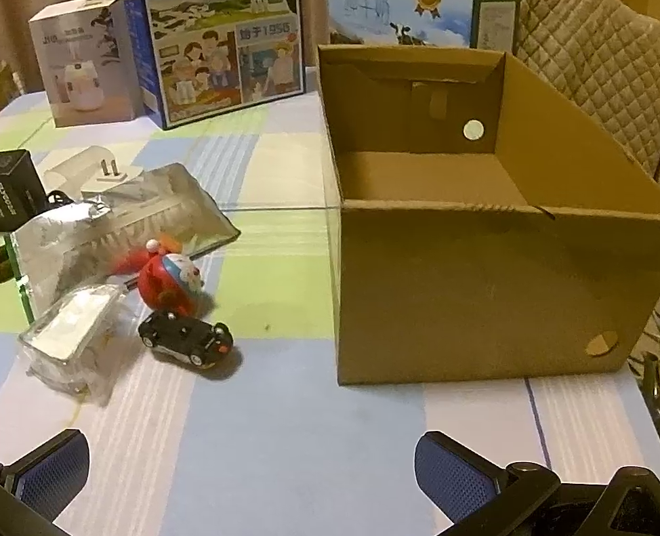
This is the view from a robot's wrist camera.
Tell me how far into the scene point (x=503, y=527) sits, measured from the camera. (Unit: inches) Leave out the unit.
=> 2.7
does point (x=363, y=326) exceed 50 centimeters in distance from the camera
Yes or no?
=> No.
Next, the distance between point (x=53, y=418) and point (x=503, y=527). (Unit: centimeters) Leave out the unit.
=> 30.6
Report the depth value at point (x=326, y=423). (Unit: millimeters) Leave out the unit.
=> 295
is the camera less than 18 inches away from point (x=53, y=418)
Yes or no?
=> Yes.
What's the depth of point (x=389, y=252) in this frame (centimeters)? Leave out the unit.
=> 25.5
